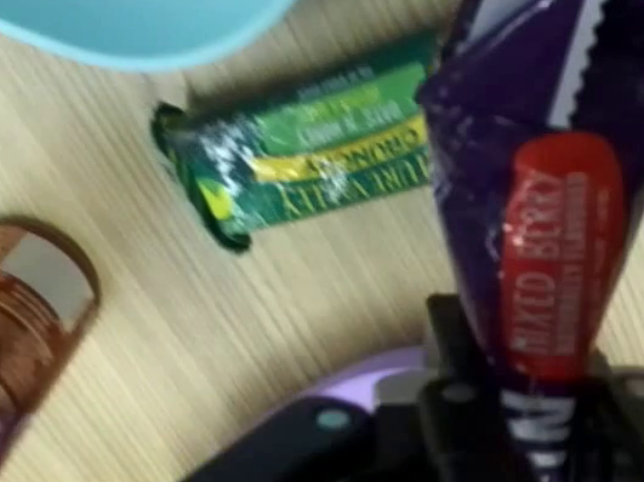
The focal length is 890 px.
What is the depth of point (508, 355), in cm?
13.5
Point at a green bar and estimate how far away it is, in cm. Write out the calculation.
Pixel: (331, 137)
Opposite edges: (294, 82), (331, 211)
Apparent span = sqrt((331 - 294)^2 + (211 - 82)^2) = 134 px
True span ≈ 4.1 cm
Distance = focal length * true span / apparent span = 890 * 4.1 / 134 = 27.2 cm
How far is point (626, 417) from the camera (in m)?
0.120
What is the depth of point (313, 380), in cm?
34.4
